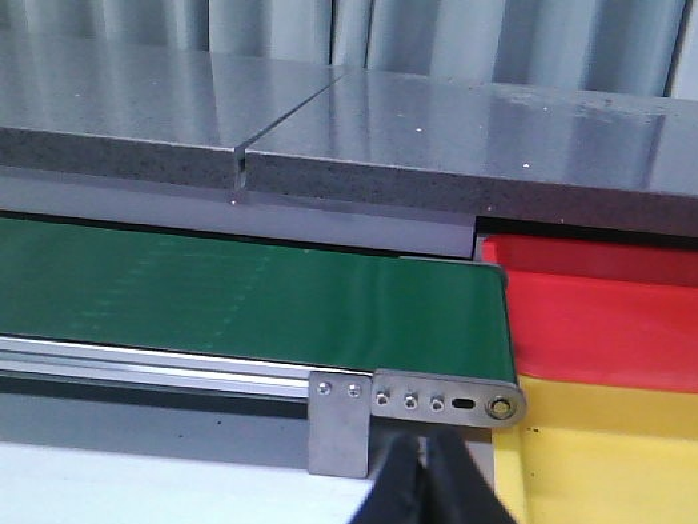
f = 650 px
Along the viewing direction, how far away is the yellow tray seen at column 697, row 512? About 0.361m
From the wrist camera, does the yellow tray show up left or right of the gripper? Right
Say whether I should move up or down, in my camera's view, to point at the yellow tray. Down
